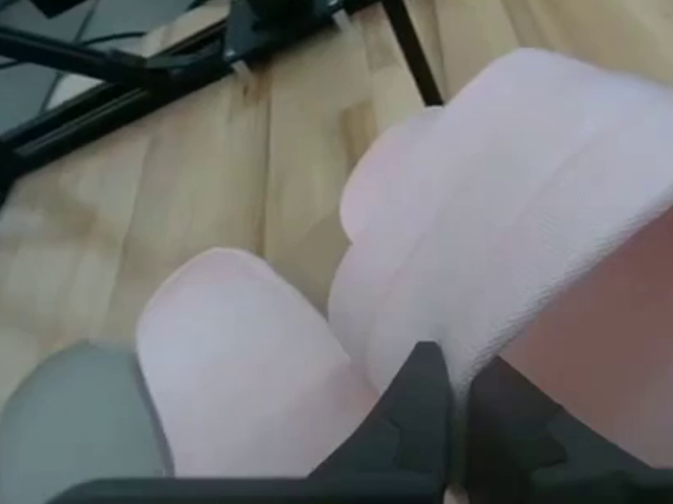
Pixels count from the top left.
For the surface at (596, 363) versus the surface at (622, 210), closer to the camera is the surface at (622, 210).
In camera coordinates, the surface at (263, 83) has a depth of 20 inches.
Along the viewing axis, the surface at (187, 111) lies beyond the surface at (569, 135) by 18 inches.
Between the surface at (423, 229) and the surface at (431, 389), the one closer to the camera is the surface at (431, 389).
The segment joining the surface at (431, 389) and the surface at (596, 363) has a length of 3 inches.
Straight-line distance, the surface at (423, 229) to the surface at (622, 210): 2 inches.
